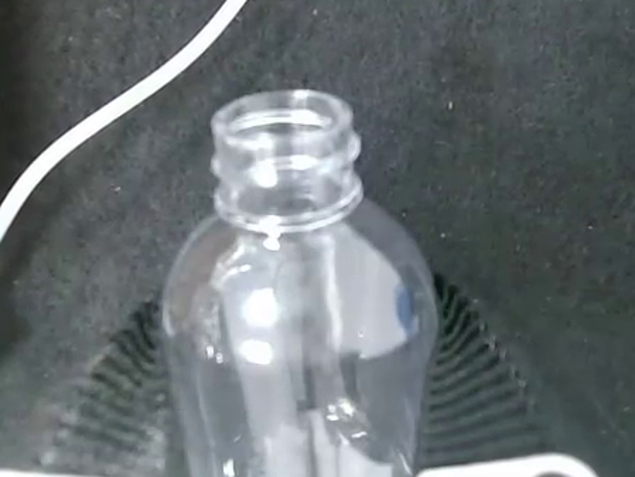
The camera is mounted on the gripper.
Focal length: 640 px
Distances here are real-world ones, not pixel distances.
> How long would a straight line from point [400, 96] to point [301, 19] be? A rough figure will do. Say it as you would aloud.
three centimetres
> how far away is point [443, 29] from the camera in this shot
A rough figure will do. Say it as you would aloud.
fifteen centimetres
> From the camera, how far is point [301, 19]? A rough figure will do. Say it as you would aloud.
fifteen centimetres
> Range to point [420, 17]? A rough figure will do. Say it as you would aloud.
fifteen centimetres
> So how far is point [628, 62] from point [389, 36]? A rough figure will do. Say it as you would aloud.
six centimetres
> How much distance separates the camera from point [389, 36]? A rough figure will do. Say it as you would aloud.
fifteen centimetres
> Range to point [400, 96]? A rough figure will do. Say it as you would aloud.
fifteen centimetres
